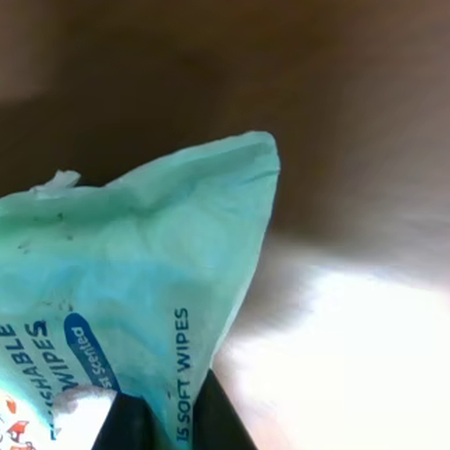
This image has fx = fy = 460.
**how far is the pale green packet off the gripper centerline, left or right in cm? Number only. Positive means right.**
-1.7

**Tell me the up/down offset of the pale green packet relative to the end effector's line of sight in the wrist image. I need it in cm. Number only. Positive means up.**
+2.9

